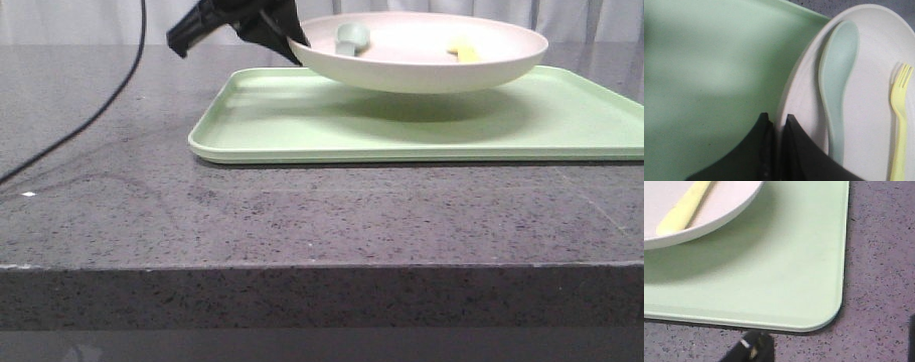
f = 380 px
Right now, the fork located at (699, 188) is 35.7 centimeters from the gripper tips.
